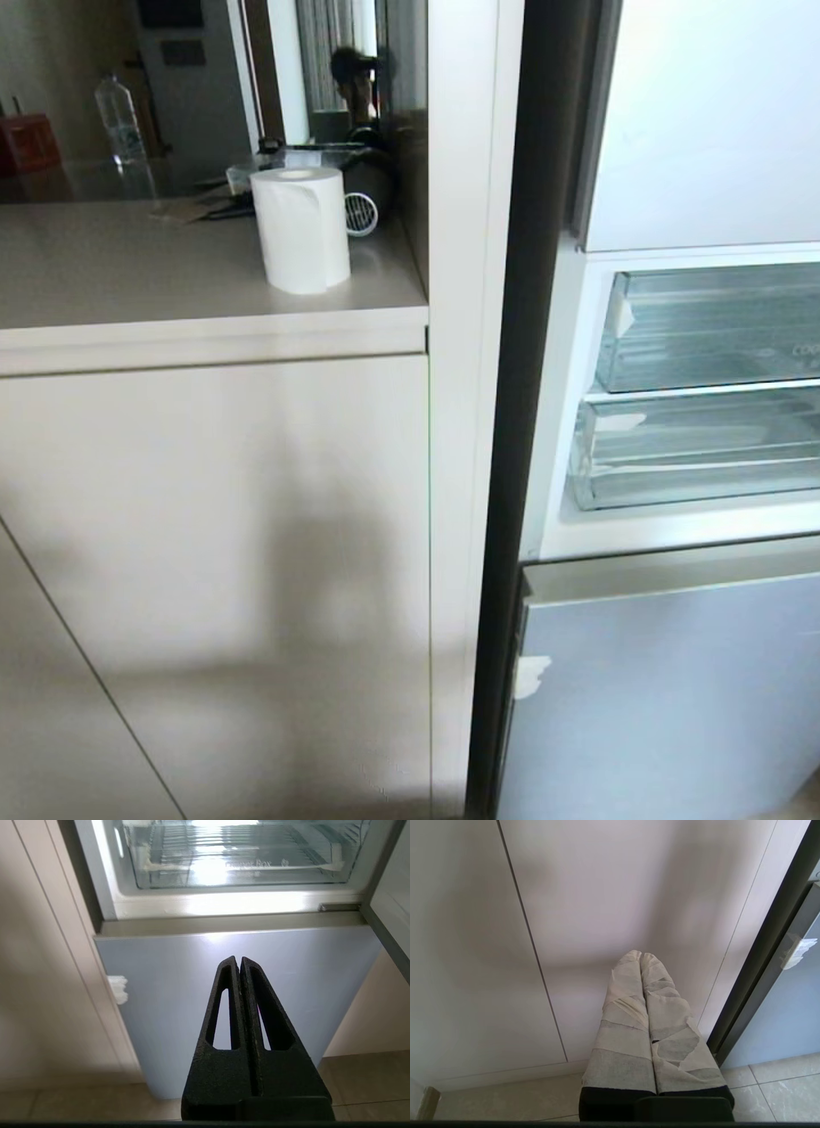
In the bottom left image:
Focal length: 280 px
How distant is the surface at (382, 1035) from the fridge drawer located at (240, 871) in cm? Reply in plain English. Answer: Close to 85.5 cm.
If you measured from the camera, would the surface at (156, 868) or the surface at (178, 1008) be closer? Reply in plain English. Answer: Pretty sure it's the surface at (156, 868).
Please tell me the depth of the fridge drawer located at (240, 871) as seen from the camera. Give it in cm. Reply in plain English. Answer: Somewhere near 55.5 cm.
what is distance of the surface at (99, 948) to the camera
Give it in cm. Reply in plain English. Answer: Looks like 55.4 cm.
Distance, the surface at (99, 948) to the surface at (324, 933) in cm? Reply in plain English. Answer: Straight line: 45.9 cm.
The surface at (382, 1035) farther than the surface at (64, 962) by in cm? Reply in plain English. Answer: About 31.1 cm further away.
